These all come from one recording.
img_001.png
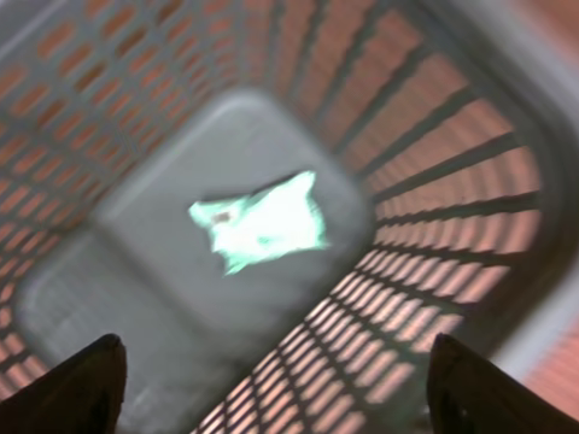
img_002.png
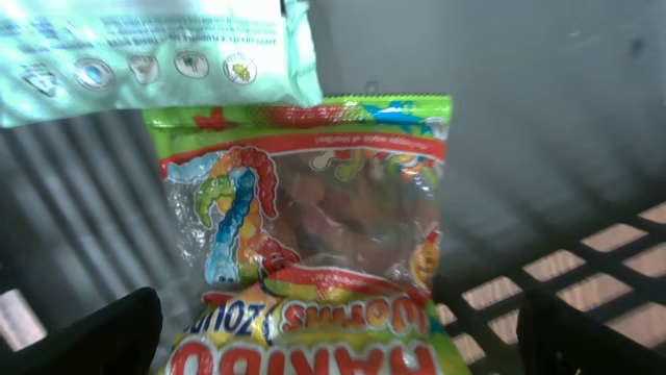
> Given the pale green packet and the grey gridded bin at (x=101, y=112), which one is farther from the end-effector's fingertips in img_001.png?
The pale green packet
